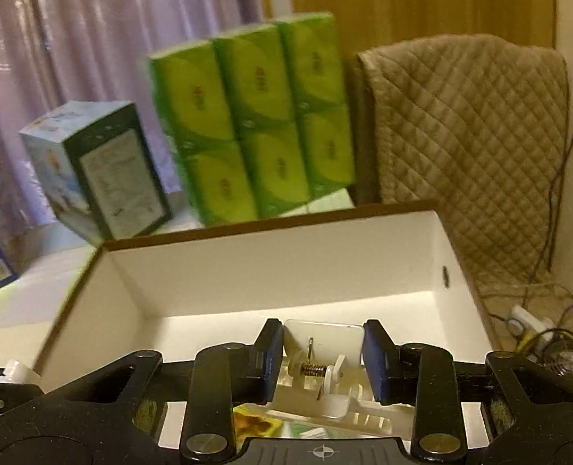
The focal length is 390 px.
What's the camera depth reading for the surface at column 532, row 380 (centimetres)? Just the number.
7
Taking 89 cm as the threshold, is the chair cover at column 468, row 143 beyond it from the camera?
no
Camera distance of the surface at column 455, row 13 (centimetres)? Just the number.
54
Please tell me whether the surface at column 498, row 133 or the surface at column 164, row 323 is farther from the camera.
surface at column 498, row 133
